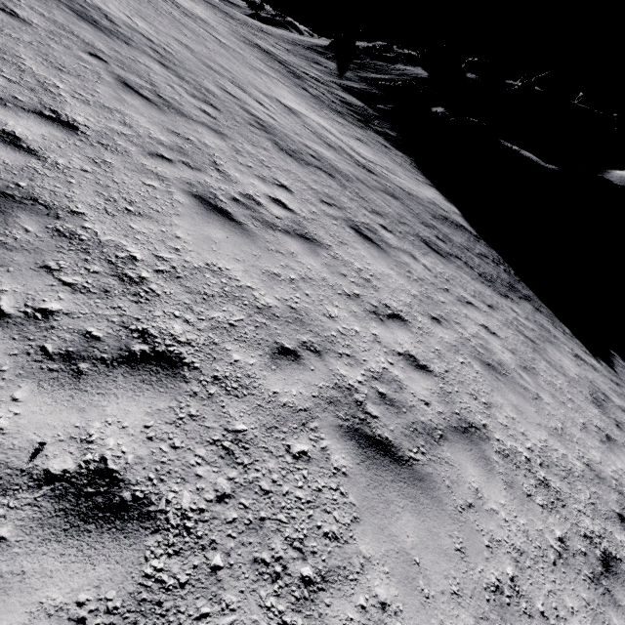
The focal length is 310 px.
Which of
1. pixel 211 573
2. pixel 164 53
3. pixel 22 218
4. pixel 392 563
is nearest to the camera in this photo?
pixel 211 573

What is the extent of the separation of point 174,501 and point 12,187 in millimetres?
3391

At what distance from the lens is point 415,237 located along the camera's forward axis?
10766 mm

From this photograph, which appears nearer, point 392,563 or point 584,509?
point 392,563

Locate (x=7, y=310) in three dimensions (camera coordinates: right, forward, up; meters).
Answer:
(-2.25, 2.30, 0.02)

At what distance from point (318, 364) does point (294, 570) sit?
1.93m

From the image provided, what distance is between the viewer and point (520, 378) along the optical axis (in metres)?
6.70

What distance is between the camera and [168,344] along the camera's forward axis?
110 inches

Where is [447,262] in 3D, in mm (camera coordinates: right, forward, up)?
(4643, 10727, 1726)

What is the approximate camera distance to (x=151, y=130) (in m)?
5.73

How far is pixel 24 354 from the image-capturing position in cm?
216

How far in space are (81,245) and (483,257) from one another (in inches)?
597

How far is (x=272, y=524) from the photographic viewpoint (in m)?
2.23

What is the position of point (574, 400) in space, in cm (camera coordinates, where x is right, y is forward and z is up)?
(627, 748, -211)

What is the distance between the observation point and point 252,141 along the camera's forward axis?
8727mm

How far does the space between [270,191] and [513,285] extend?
11.6 metres

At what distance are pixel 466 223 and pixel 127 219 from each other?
57.7 ft

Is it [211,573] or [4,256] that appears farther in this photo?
[4,256]

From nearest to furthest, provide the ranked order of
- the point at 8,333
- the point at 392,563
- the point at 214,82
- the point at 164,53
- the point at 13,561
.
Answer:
the point at 13,561 < the point at 8,333 < the point at 392,563 < the point at 164,53 < the point at 214,82

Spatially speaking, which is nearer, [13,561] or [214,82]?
[13,561]

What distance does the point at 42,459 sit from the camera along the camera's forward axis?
1.83 metres

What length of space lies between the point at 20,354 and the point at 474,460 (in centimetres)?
468

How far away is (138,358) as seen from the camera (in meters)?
2.56
